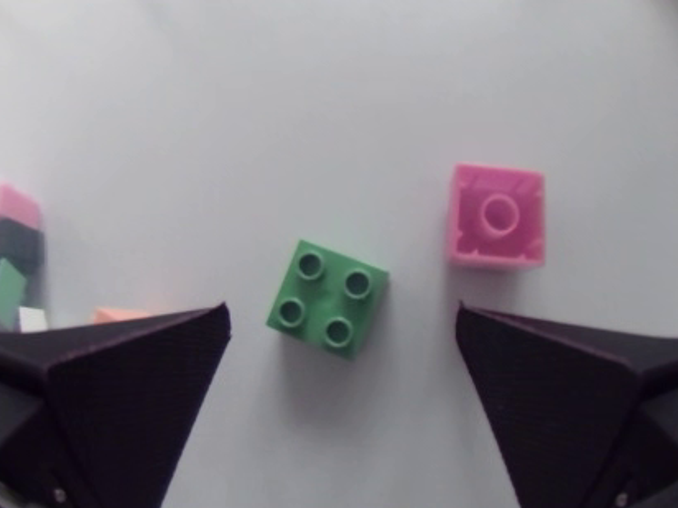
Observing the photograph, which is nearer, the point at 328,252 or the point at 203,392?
the point at 203,392

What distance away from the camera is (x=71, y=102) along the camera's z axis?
18.0 cm

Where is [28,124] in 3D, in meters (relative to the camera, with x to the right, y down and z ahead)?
(-0.224, -0.086, 0.186)

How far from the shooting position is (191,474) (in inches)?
5.22

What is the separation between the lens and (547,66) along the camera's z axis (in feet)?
0.46

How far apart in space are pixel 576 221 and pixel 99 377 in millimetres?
159

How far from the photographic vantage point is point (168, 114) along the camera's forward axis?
0.534 feet

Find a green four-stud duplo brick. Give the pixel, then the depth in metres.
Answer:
(328, 298), 0.118 metres

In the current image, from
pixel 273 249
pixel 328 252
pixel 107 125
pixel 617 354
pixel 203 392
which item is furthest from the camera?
pixel 107 125

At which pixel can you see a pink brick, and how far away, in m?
(497, 216), 0.115 m

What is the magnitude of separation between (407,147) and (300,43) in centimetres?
7.6

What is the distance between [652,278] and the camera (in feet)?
0.39

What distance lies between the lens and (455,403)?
0.12 metres

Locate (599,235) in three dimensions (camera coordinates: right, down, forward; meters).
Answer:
(0.106, -0.005, 0.125)

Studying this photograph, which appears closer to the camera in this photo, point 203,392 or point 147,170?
point 203,392

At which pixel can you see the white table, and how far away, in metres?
[326, 83], 0.152 metres

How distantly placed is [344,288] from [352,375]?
3.8cm

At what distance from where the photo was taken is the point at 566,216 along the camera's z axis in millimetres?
128

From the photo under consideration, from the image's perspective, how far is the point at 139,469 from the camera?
5.8cm

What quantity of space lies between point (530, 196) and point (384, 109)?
0.232ft
